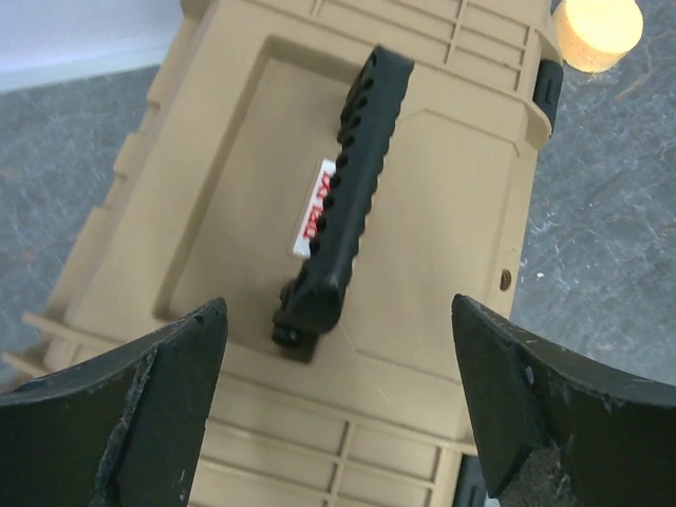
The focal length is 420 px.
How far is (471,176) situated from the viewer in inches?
9.25

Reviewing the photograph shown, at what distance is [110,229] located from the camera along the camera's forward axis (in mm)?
203

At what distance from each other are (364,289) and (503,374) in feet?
0.368

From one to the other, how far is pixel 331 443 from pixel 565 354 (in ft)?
0.432

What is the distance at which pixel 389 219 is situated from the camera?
0.724 ft

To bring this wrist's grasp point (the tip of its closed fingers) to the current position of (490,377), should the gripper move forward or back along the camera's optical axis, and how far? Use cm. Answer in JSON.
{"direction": "back", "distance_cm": 3.9}

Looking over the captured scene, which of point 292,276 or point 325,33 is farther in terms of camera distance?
point 325,33

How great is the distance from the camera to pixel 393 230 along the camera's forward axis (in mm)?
220

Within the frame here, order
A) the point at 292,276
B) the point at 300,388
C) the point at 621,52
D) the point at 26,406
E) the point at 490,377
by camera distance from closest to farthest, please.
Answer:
the point at 26,406 → the point at 490,377 → the point at 300,388 → the point at 292,276 → the point at 621,52

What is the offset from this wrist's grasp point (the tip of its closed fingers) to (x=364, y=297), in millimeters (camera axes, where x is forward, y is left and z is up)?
(60, -12, -2)

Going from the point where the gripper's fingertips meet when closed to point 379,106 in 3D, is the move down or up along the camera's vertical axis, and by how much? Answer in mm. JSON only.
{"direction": "up", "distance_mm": 85}

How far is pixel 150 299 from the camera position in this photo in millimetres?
194

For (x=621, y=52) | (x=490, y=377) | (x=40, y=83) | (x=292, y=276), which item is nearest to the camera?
(x=490, y=377)

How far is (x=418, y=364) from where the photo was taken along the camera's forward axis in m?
0.206

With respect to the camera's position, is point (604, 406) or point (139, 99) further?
point (139, 99)

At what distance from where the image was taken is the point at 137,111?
17.13 inches

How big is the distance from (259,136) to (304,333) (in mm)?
114

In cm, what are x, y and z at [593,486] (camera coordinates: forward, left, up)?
(6.9, -4.2, -3.9)

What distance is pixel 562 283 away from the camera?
0.470 m

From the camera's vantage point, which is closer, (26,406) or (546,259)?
(26,406)

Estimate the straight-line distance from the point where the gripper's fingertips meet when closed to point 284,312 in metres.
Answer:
0.039

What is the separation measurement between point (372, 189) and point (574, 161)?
439 millimetres

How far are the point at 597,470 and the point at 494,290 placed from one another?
17.1cm

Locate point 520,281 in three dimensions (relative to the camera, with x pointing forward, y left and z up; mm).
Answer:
(462, -197, -30)

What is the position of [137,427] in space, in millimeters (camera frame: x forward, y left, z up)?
(86, 43, -36)

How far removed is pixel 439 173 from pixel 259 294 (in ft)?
0.390

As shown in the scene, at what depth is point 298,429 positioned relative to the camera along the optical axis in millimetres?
191
